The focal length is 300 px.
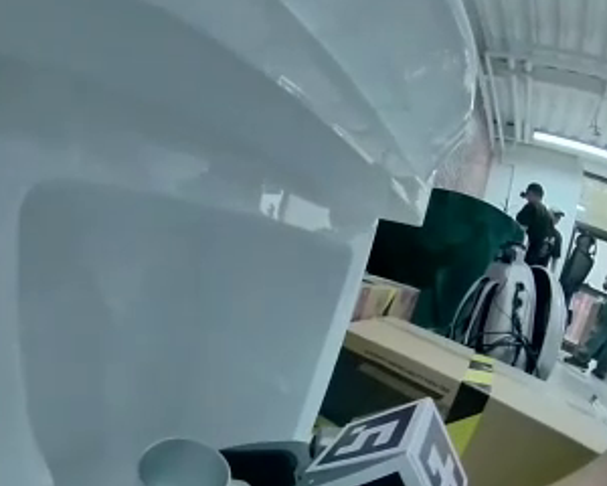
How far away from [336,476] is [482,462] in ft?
1.428

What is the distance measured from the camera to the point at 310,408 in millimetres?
261

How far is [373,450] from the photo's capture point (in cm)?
12.3

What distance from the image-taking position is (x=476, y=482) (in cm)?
37.4

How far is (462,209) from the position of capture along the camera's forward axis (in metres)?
1.176

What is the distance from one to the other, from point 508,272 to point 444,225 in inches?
16.76

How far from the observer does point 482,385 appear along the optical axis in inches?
16.73

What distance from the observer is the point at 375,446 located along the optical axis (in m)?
0.127

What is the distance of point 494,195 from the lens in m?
4.400

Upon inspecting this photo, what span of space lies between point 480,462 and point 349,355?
0.931 feet

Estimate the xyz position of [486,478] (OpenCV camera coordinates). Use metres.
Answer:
(0.315, 0.343, 0.370)

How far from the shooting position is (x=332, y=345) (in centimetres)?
26.7

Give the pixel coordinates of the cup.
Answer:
(183, 470)

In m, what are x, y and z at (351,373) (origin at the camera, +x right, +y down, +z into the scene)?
(0.093, 0.230, 0.522)
